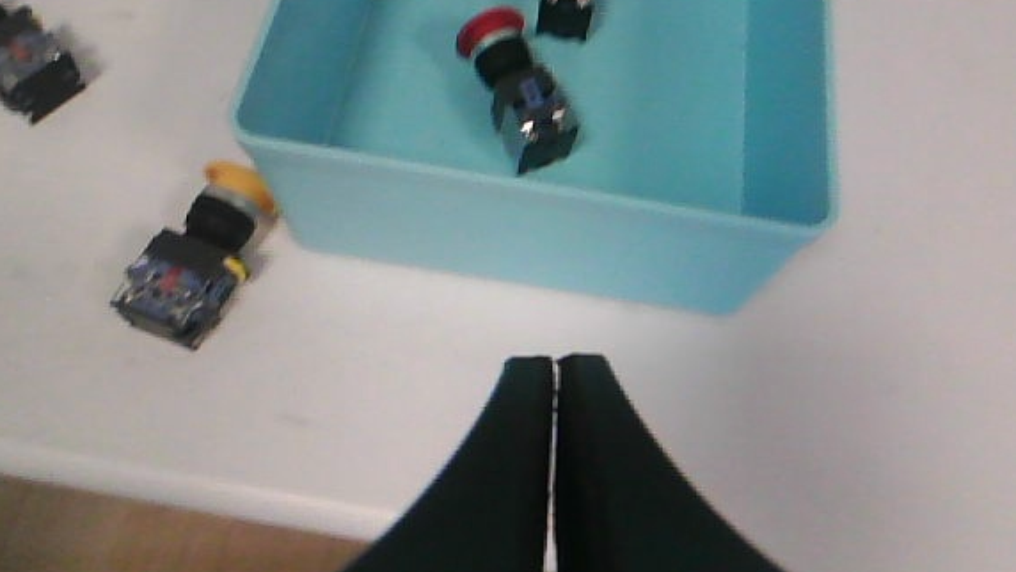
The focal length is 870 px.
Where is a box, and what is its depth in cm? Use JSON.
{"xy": [693, 183], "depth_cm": 46.4}
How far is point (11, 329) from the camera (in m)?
0.393
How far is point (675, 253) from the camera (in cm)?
37.0
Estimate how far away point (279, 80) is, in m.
0.375
